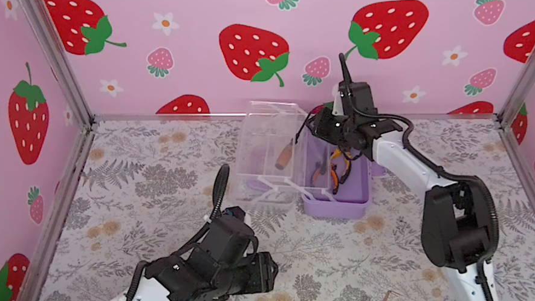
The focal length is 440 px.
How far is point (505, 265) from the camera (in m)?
0.960
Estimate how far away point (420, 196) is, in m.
0.717
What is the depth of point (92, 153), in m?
1.169
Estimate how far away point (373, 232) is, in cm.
101.4
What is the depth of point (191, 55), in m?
1.128
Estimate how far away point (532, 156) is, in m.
1.161
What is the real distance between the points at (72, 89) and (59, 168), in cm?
21.2
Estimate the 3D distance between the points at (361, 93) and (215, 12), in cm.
41.3
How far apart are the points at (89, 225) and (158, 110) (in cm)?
39.1
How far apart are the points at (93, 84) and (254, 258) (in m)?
0.739
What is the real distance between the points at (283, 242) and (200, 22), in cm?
55.6
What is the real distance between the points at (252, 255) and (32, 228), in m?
0.598
